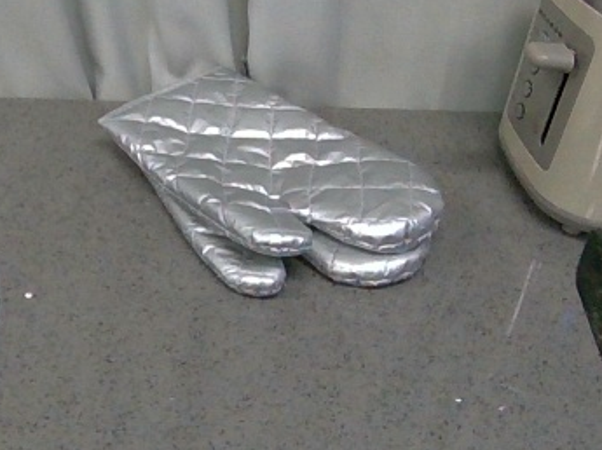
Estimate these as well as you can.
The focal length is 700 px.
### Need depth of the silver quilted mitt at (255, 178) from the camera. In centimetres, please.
54.3

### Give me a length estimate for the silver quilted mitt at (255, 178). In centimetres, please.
28.0

